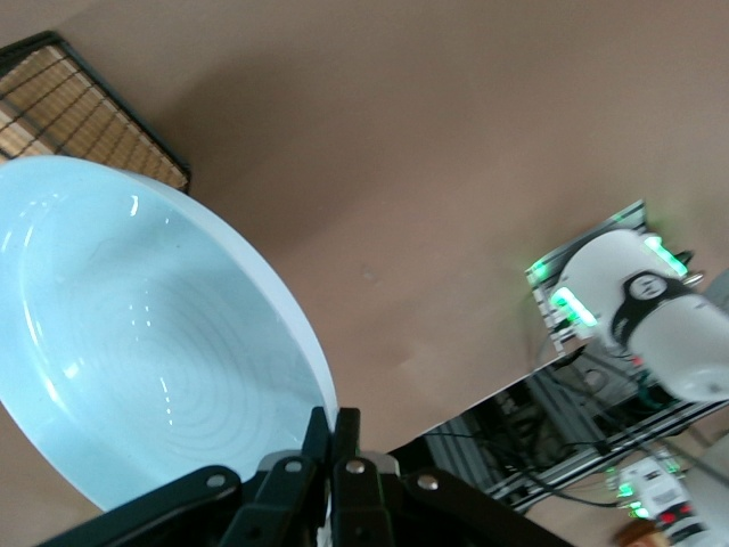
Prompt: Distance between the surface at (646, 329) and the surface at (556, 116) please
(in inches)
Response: Around 11.4 inches, point to point.

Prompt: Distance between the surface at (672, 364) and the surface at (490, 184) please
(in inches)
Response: Around 12.1 inches, point to point.

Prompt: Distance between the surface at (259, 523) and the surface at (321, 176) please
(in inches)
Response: Around 17.5 inches, point to point.

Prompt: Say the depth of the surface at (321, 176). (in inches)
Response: Maybe 19.8 inches.

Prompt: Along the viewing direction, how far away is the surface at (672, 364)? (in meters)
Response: Roughly 0.524 meters.

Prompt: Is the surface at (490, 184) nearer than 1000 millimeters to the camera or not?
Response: Yes.

